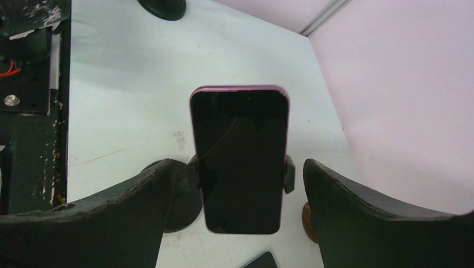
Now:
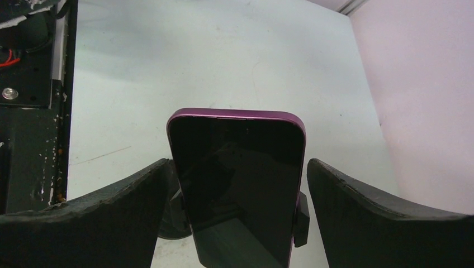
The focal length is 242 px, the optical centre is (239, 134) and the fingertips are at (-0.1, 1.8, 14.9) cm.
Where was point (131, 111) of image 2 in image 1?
[124, 117]
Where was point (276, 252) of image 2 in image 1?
[271, 205]
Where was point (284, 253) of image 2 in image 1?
[277, 205]
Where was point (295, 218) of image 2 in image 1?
[285, 169]
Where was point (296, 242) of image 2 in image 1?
[287, 188]
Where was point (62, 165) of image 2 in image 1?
[60, 168]
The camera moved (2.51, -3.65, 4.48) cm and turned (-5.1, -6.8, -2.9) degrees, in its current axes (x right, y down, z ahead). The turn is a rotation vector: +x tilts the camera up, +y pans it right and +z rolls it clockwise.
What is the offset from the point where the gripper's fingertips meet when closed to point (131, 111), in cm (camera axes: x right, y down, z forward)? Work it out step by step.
Match in image 1: (124, 117)
Lens distortion: small
Corrected for the turn = (124, 117) rotated by (5.1, 6.8, 2.9) degrees = (158, 92)
Shift in x = 158 - 131 = 27 px
Pixels from centre = 158 - 239 = -81 px
Depth = (focal length * move right - pixels from centre * move ahead) / shift = (242 * 2.51 - (-81) * 4.48) / 27 = (607.42 - (-362.88)) / 27 = 970.3 / 27 = 35.9 cm
Right of the camera = (x - centre x) * depth / focal length = (131 - 239) * 35.9 / 242 = -16.0 cm
Down from the camera = (y - centre y) * depth / focal length = (111 - 134) * 35.9 / 242 = -3.4 cm
From the fingertips = (right, down, depth) - fingertips = (-16.0, -3.4, 35.9) - (-0.1, 1.8, 14.9) = (-15.9, -5.2, 21.0) cm
If I closed now, would that point be between the fingertips? no
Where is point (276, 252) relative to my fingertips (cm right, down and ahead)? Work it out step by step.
Match in image 1: (271, 205)
Lens distortion: small
Corrected for the turn = (271, 205) rotated by (5.1, 6.8, 2.9) degrees = (297, 186)
Shift in y = 186 - 252 = -66 px
Pixels from centre = 186 - 134 = 52 px
Depth = (focal length * move down - pixels from centre * move ahead) / shift = (242 * (-3.65) - 52 * 4.48) / (-66) = (-883.3 - 232.96) / (-66) = -1116.26 / (-66) = 16.9 cm
Right of the camera = (x - centre x) * depth / focal length = (276 - 239) * 16.9 / 242 = 2.6 cm
Down from the camera = (y - centre y) * depth / focal length = (252 - 134) * 16.9 / 242 = 8.2 cm
From the fingertips = (right, down, depth) - fingertips = (2.6, 8.2, 16.9) - (-0.1, 1.8, 14.9) = (2.7, 6.4, 2.0) cm
If I closed now, would that point be between the fingertips? no
